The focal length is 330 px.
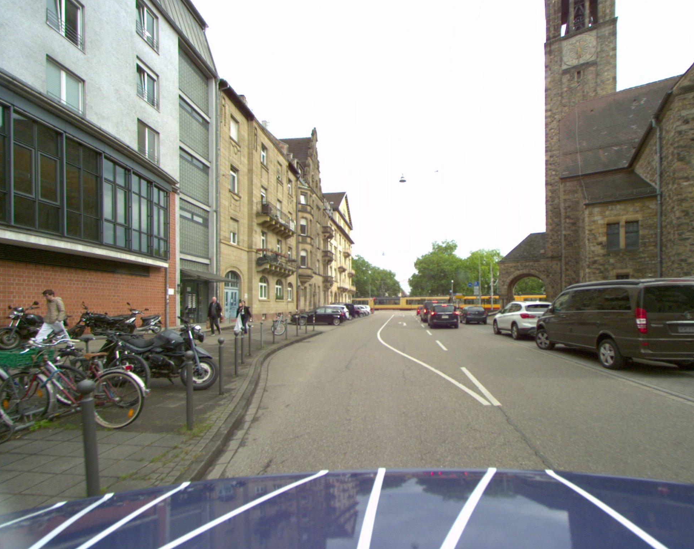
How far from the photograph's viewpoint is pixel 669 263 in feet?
45.2

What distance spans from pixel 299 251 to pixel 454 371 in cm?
3107

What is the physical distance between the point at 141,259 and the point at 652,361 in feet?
56.5

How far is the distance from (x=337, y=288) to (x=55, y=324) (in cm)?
4704

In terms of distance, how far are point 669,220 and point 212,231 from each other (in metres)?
24.3

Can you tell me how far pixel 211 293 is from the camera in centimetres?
2112

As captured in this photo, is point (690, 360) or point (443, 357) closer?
point (690, 360)

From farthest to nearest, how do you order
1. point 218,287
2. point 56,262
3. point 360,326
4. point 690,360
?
point 360,326, point 218,287, point 56,262, point 690,360

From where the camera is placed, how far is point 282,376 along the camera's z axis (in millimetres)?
7936

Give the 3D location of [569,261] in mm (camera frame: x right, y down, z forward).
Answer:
(16454, -942, 22446)

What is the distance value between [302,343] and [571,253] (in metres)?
20.5

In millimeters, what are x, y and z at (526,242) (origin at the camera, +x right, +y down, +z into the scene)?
(23382, -4191, 40439)

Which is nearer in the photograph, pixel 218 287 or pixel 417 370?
pixel 417 370

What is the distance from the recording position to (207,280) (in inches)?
711

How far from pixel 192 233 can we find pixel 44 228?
703cm

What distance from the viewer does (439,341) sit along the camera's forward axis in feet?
45.3

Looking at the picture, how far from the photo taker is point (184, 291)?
21.5 meters

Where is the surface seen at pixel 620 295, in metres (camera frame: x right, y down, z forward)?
(5.78, 0.43, 6.26)

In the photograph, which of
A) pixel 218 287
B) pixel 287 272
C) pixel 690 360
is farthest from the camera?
pixel 287 272

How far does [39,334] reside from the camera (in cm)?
980

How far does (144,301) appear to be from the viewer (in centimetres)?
1578

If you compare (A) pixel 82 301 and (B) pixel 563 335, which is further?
(A) pixel 82 301

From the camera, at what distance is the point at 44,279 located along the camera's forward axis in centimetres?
1186
